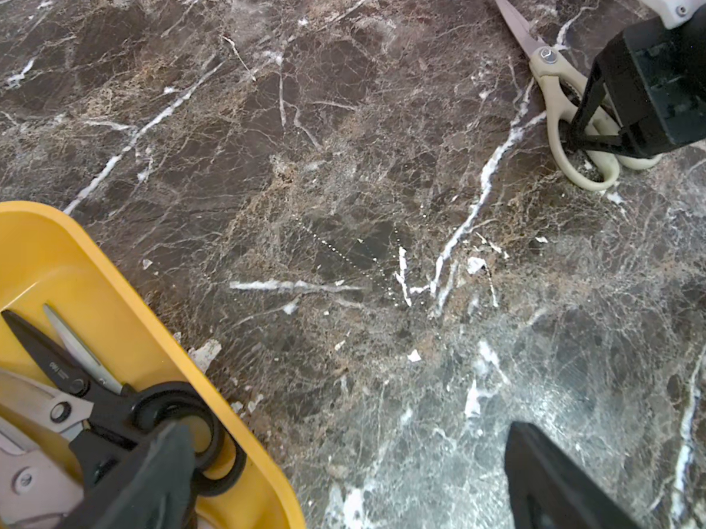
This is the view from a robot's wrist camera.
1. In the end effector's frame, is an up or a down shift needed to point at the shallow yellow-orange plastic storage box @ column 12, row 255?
The gripper should go down.
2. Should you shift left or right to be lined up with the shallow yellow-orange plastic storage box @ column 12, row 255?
From what I can see, left.
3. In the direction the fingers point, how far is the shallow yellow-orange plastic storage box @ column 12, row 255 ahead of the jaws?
Close to 13.1 centimetres.
